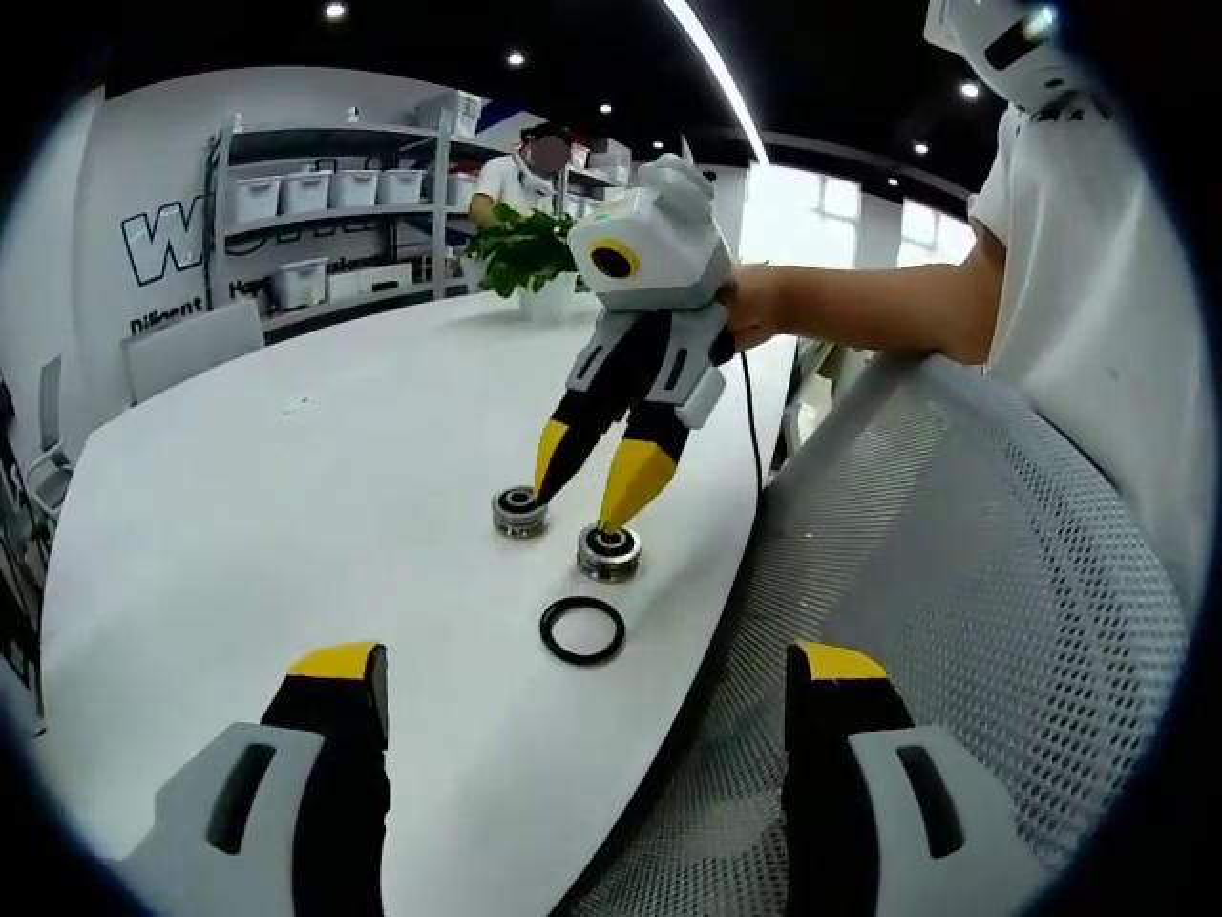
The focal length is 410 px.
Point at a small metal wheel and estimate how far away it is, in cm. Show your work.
Position in the image: (520, 516)
Endpoints: (493, 511), (545, 511)
Size in pixels = 545 - 493 = 52 px
Real size ≈ 3.6 cm
Depth = focal length · real size / size in pixels = 410 · 3.6 / 52 = 28.4 cm
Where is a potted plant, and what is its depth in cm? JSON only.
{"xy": [524, 253], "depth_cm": 83.2}
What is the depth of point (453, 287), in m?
2.48
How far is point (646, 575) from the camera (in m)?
0.26
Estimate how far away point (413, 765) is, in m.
0.13
